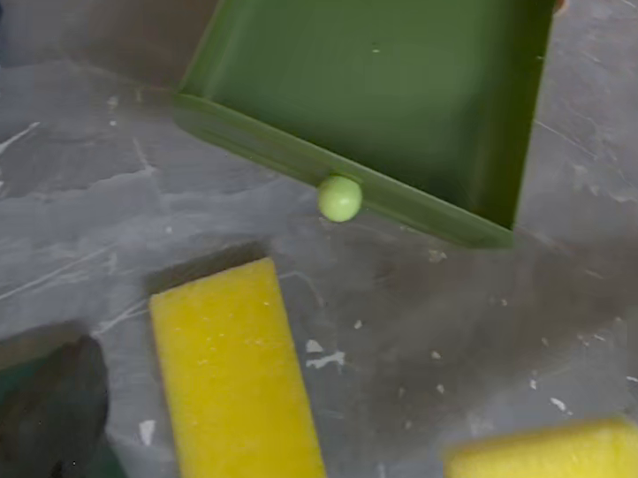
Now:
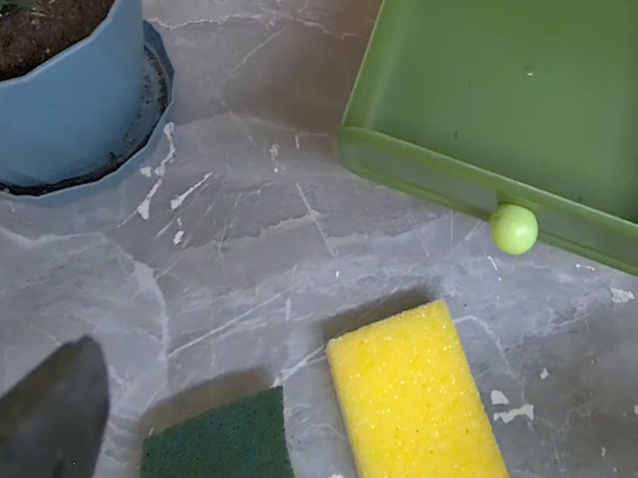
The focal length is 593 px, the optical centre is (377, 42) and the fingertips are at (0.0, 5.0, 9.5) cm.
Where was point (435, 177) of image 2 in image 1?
[269, 146]
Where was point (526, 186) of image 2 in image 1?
[352, 163]
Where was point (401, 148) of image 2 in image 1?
[237, 119]
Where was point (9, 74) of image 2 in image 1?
out of view
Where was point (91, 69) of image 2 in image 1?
out of view
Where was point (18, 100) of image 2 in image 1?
out of view
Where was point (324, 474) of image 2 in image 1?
[136, 421]
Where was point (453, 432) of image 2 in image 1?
[265, 379]
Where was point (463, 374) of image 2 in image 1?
[281, 326]
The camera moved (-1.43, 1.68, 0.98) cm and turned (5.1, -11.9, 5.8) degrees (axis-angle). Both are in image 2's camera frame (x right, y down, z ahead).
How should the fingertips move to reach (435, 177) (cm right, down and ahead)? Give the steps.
Same point in image 1: (269, 146)
Lens distortion: small
Without the rotation = (269, 146) rotated by (-5.1, 11.9, -5.8) degrees = (406, 204)
Shift in x = 406 − 435 = -29 px
Pixels from centre = 406 − 377 = 29 px
Depth = (focal length × move right − pixels from centre × move ahead) / shift = (593 × (-1.43) − 29 × 0.98) / (-29) = (-847.99 − 28.42) / (-29) = -876.41 / (-29) = 30.2 cm
Right of the camera ≈ 2.9 cm
Down from the camera ≈ 6.4 cm
Offset = (right, down, depth) − fingertips = (2.9, 6.4, 30.2) − (0.0, 5.0, 9.5) = (2.9, 1.4, 20.7) cm
Between the fingers? no
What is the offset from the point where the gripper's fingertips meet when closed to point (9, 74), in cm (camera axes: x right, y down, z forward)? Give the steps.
Same point in image 1: out of view, so can't triangulate
Estimated depth ≈ 26.5 cm
Right of the camera = (x − centre x) × depth / focal length = (9 − 377) × 26.5 / 593 = -16.4 cm
Down from the camera = (y − centre y) × depth / focal length = (74 − 42) × 26.5 / 593 = 1.4 cm
Offset = (right, down, depth) − fingertips = (-16.4, 1.4, 26.5) − (0.0, 5.0, 9.5) = (-16.4, -3.6, 17.0) cm
Between the fingers? no
